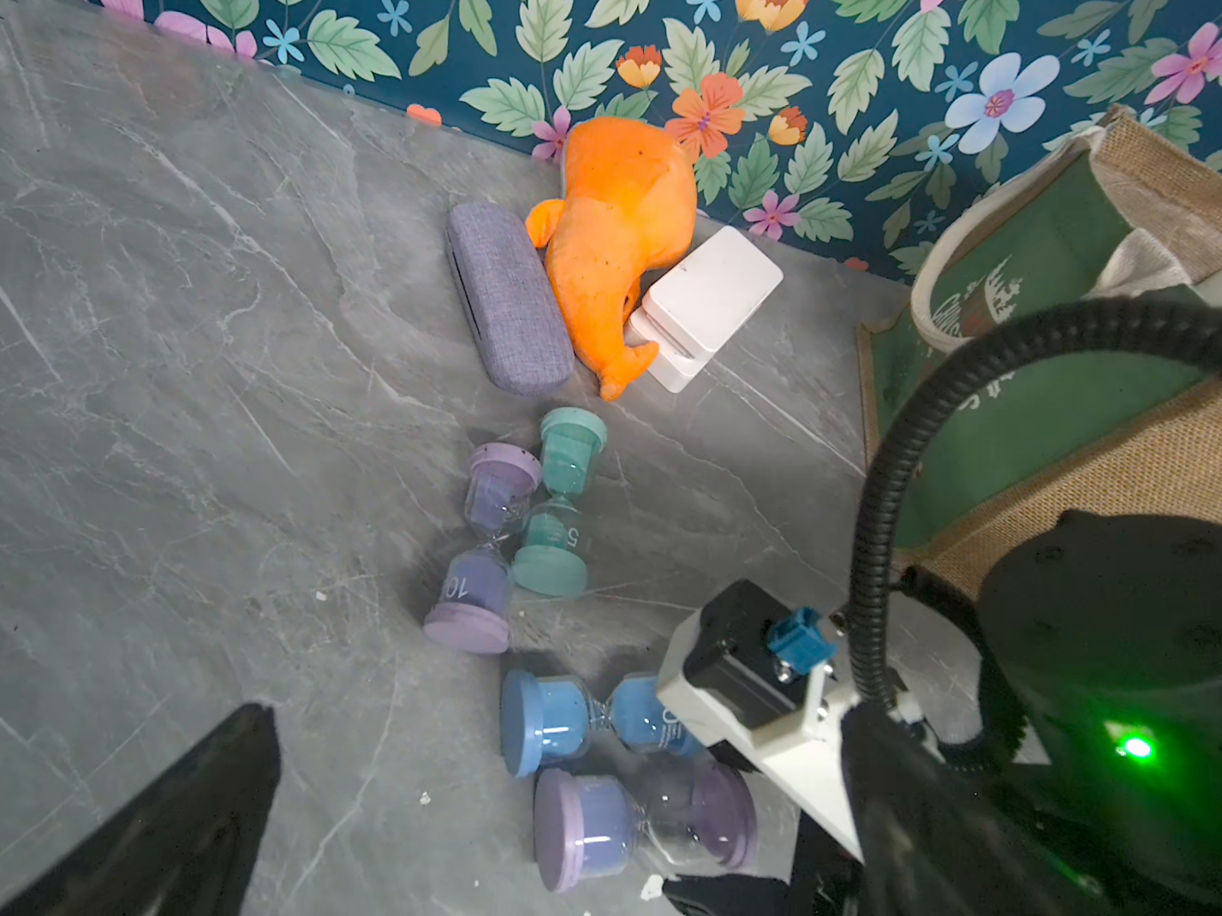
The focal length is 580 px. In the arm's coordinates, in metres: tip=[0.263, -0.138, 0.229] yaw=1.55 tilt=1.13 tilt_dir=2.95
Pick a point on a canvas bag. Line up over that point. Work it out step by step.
Canvas bag: pixel (1100, 432)
Where the gripper would land: (398, 810)
Error right in the image ≈ 0.337 m
Error up in the image ≈ 0.162 m
Image right, in the arm's axes = (cos(yaw), sin(yaw)) = (cos(1.55), sin(1.55)) = (0.021, 1.000)
Image up, in the arm's axes = (-sin(yaw), cos(yaw)) = (-1.000, 0.021)
Move = error right × image right + error up × image up = 0.337 × (0.021, 1.000) + 0.162 × (-1.000, 0.021) = (-0.155, 0.340) m
New position = tip + move = (0.263, -0.138) + (-0.155, 0.340) = (0.108, 0.202) m
Distance to move = √((-0.155)² + 0.340²) = 0.374 m
Already lined up (within 0.02 m)? 0.374 ≥ 0.02, so no
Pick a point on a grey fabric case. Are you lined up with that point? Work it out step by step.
Grey fabric case: pixel (506, 293)
Where the gripper would land: (398, 810)
Error right in the image ≈ 0.019 m
Error up in the image ≈ 0.272 m
Image right, in the arm's axes = (cos(yaw), sin(yaw)) = (cos(1.55), sin(1.55)) = (0.021, 1.000)
Image up, in the arm's axes = (-sin(yaw), cos(yaw)) = (-1.000, 0.021)
Move = error right × image right + error up × image up = 0.019 × (0.021, 1.000) + 0.272 × (-1.000, 0.021) = (-0.272, 0.025) m
New position = tip + move = (0.263, -0.138) + (-0.272, 0.025) = (-0.009, -0.113) m
Distance to move = √((-0.272)² + 0.025²) = 0.273 m
Lined up (within 0.02 m)? 0.273 ≥ 0.02, so no
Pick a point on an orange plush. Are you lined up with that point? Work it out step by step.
Orange plush: pixel (621, 222)
Where the gripper would land: (398, 810)
Error right in the image ≈ 0.093 m
Error up in the image ≈ 0.337 m
Image right, in the arm's axes = (cos(yaw), sin(yaw)) = (cos(1.55), sin(1.55)) = (0.021, 1.000)
Image up, in the arm's axes = (-sin(yaw), cos(yaw)) = (-1.000, 0.021)
Move = error right × image right + error up × image up = 0.093 × (0.021, 1.000) + 0.337 × (-1.000, 0.021) = (-0.335, 0.100) m
New position = tip + move = (0.263, -0.138) + (-0.335, 0.100) = (-0.072, -0.038) m
Distance to move = √((-0.335)² + 0.100²) = 0.350 m
Lined up (within 0.02 m)? 0.350 ≥ 0.02, so no
